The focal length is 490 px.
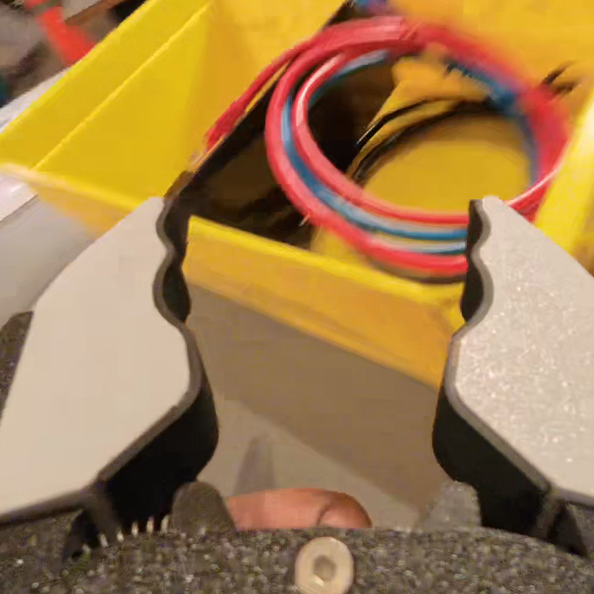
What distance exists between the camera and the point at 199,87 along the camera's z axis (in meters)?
0.351

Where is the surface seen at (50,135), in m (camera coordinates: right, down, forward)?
(-0.148, -0.100, 0.298)

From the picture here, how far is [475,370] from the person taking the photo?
0.076m

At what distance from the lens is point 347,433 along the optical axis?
21.2 centimetres

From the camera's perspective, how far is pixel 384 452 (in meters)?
0.201

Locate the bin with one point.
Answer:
[313, 283]

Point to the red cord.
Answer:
(300, 188)

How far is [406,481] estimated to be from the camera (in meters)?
0.192

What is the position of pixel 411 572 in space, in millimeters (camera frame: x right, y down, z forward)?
(12, 27, 53)

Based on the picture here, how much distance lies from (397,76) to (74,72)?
20.2 cm

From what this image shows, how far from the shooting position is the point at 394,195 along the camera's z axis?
271 mm

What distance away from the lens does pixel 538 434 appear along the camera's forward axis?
0.223ft

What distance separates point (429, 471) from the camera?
190 mm
